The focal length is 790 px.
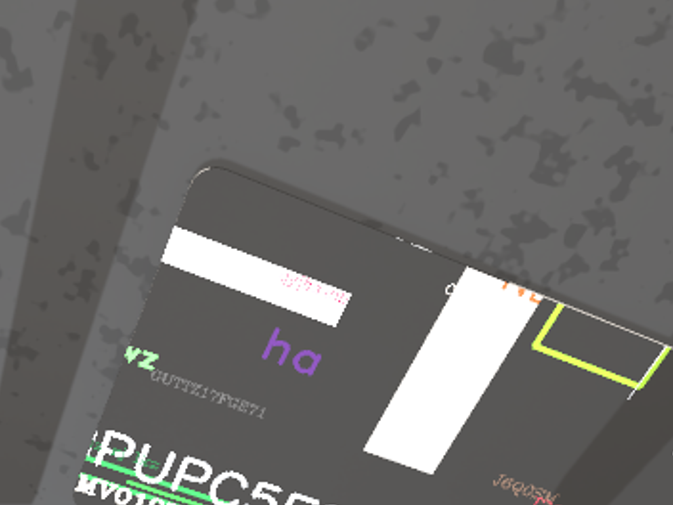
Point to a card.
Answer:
(412,425)

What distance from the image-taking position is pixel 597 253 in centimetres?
10.1

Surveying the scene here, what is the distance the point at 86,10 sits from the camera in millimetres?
86

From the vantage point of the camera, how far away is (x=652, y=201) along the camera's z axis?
10.0cm

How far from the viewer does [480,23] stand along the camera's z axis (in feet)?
0.297

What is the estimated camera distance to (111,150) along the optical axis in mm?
91

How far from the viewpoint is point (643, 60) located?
9.4 cm

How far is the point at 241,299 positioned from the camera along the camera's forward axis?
98 mm

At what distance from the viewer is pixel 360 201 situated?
9.6 centimetres
